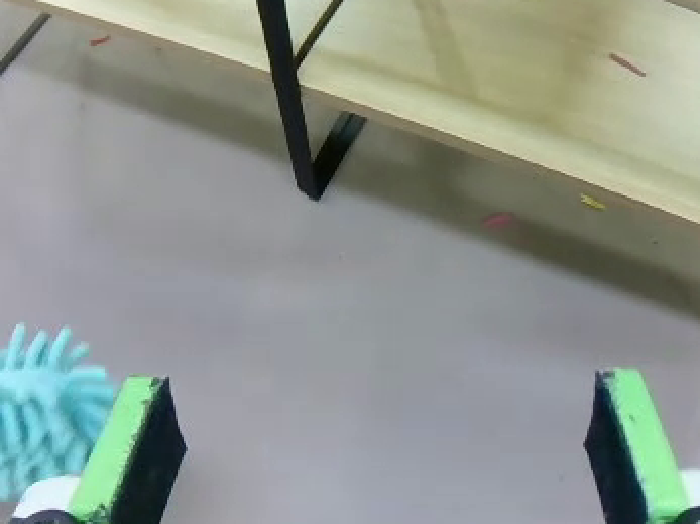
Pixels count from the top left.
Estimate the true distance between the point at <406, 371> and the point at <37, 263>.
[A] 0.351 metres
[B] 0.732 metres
A
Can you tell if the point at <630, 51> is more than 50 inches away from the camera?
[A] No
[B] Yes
A
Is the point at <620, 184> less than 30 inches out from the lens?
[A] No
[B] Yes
B
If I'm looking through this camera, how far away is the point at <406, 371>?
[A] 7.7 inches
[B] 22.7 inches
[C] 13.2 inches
B
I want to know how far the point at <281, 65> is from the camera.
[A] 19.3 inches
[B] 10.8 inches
A
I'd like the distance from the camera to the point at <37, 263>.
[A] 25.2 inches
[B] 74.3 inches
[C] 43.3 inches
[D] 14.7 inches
A
